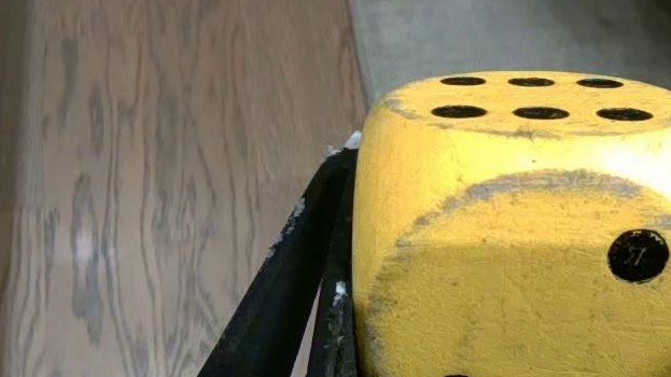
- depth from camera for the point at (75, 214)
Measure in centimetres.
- 91.3 cm
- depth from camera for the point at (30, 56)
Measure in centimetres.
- 98.2 cm
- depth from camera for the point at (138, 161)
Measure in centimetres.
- 94.4 cm
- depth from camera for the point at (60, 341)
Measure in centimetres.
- 86.1 cm
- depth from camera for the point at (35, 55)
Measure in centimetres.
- 98.1 cm
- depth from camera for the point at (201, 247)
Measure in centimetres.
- 91.0 cm
